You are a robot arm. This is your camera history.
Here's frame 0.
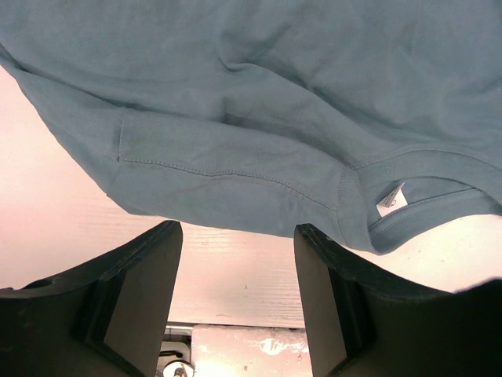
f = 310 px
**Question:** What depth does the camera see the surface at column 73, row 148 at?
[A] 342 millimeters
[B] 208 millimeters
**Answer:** B

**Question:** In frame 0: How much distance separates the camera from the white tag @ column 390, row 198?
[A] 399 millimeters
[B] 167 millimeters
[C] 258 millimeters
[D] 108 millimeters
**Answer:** C

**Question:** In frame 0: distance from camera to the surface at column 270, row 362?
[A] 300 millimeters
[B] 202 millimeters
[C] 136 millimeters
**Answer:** A

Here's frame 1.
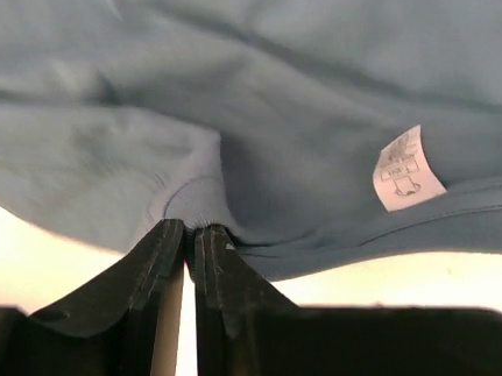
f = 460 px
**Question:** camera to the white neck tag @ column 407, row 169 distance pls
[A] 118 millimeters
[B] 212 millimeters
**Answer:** B

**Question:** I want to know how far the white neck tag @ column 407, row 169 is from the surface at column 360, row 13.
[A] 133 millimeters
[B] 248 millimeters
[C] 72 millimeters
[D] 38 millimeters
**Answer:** C

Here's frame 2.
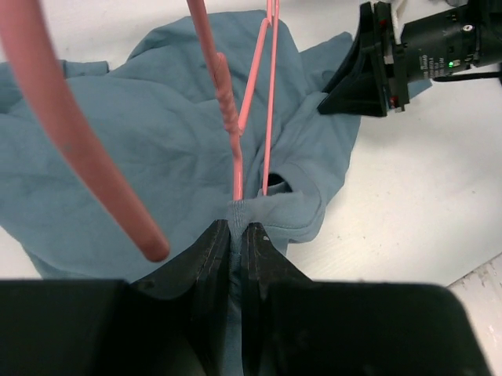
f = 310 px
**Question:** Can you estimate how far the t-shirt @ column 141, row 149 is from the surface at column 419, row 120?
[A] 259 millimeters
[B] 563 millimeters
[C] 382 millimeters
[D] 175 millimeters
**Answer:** C

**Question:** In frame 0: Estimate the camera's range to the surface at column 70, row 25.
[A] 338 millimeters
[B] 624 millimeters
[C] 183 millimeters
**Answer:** C

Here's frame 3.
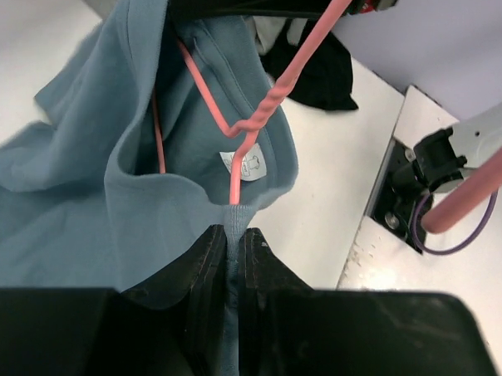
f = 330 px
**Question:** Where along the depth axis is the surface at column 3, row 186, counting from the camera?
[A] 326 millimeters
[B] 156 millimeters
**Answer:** A

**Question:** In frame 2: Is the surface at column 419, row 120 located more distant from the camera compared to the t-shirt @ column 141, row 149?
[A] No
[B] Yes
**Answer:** B

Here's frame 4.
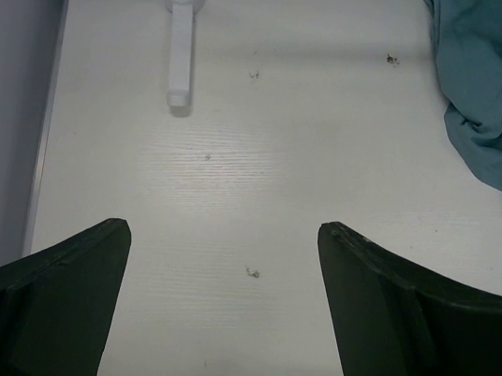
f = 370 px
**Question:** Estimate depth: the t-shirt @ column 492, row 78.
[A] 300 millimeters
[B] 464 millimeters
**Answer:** B

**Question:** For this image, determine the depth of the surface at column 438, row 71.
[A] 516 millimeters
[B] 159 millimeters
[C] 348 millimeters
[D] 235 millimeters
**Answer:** A

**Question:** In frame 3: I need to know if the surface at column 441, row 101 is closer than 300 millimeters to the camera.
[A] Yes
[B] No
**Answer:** B

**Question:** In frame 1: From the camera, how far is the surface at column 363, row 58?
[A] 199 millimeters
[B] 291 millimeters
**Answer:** A

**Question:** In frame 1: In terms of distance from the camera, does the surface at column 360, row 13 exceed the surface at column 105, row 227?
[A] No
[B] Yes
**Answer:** A

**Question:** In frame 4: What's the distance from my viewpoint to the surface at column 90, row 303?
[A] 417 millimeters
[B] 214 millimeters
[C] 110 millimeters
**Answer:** C

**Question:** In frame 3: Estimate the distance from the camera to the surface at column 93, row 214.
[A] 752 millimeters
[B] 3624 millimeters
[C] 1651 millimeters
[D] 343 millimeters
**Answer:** D

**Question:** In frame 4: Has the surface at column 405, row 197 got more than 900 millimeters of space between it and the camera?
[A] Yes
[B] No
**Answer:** B

